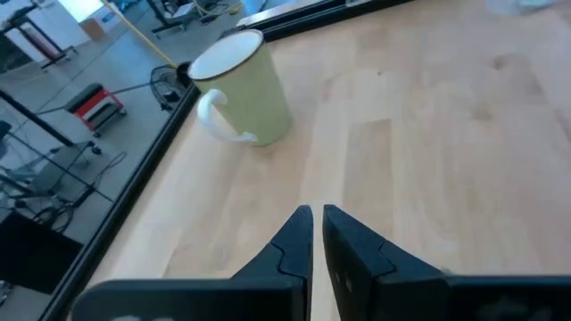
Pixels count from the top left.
To line the gripper up with the mug in its own frame, it must move 0.039 m up.
To line up with the mug, the gripper must shift left.
The distance from the camera to the mug is 0.298 m.
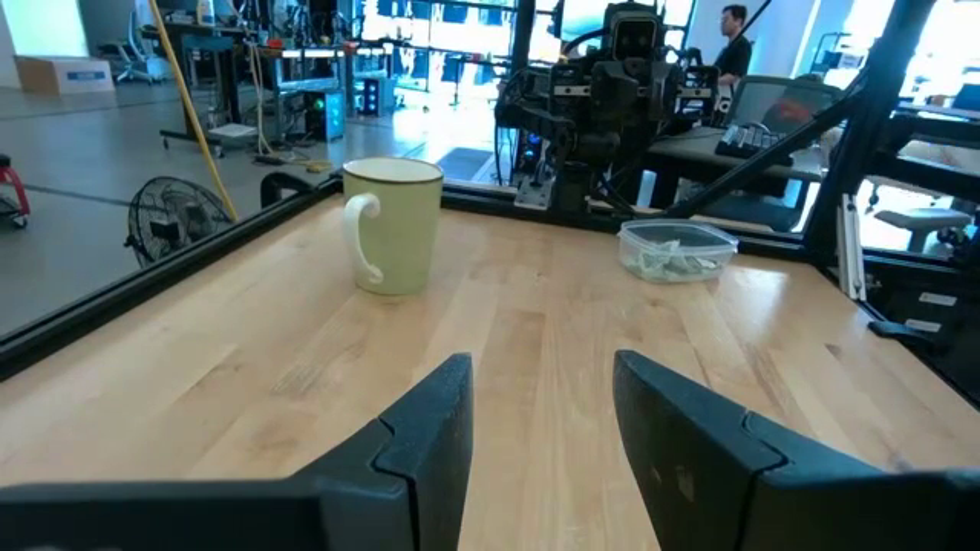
To line up with the pale mug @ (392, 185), the gripper must shift left.
The distance from the camera to the pale mug is 0.434 m.
